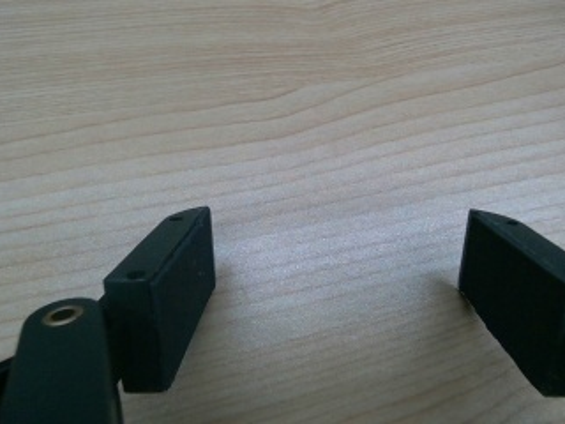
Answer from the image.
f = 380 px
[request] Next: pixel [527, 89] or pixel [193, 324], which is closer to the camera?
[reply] Pixel [193, 324]
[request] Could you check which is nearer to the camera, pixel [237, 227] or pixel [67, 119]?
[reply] Pixel [237, 227]
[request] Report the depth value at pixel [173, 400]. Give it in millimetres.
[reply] 95 mm
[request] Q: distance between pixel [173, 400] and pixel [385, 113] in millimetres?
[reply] 113 mm
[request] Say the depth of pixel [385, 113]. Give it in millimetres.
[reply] 139 mm
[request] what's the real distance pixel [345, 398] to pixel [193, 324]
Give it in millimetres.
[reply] 43 mm
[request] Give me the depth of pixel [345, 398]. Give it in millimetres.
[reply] 94 mm
